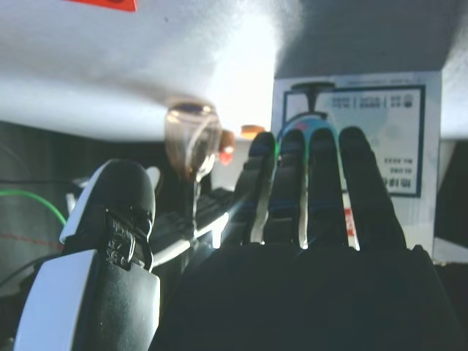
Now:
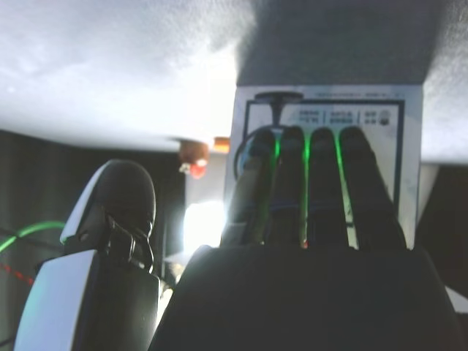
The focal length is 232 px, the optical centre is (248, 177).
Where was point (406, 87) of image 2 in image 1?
[427, 73]
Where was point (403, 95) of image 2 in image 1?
[424, 80]
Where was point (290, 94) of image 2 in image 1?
[323, 84]
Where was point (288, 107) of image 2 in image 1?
[322, 95]
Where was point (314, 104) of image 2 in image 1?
[345, 91]
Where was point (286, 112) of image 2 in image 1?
[320, 99]
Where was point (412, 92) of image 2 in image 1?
[432, 77]
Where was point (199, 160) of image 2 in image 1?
[226, 147]
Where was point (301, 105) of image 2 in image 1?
[334, 93]
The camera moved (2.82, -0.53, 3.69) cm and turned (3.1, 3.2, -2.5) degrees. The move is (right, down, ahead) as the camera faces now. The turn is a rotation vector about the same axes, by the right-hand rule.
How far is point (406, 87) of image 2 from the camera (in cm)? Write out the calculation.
Match in image 1: (427, 73)
Lens distortion: too large to triangulate
Depth by eye ≈ 16.3 cm
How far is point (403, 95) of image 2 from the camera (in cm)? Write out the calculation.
Match in image 1: (424, 80)
Lens distortion: too large to triangulate
Depth by eye ≈ 16.3 cm
